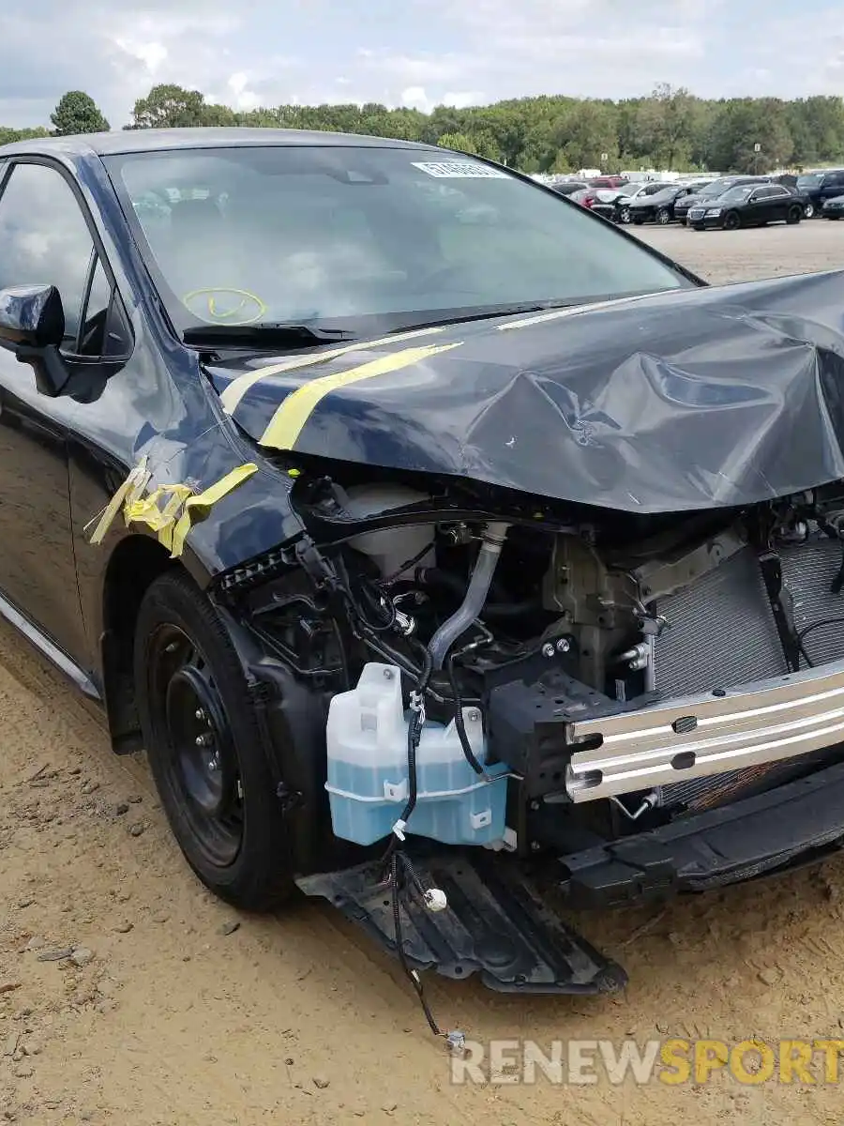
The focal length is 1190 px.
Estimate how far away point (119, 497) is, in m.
3.01
